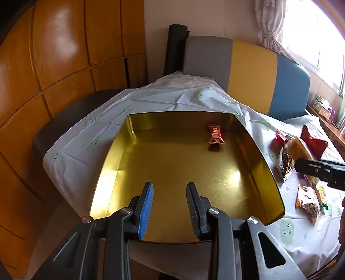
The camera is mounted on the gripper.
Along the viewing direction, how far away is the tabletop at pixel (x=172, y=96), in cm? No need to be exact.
49 centimeters

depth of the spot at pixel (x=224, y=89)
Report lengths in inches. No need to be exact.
34 inches

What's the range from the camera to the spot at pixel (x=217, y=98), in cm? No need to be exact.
49 centimeters

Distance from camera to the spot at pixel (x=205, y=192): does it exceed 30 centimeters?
no

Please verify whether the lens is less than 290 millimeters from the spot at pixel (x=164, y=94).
no

